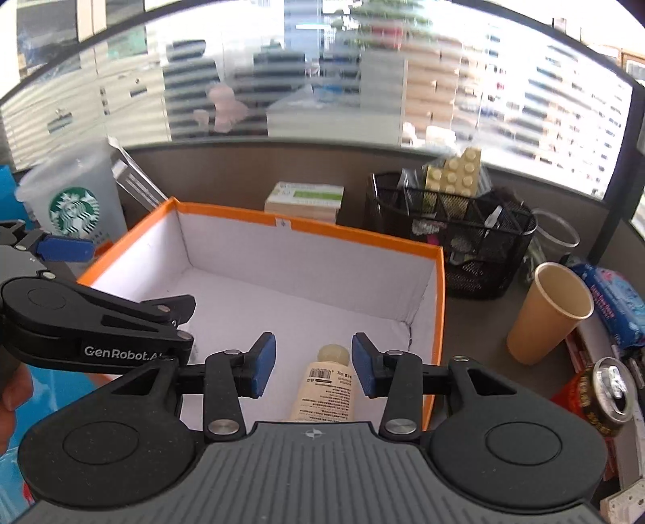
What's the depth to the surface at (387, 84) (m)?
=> Around 0.302 metres
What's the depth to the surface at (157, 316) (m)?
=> Around 0.130 metres
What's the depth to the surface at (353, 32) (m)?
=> Around 0.265 metres
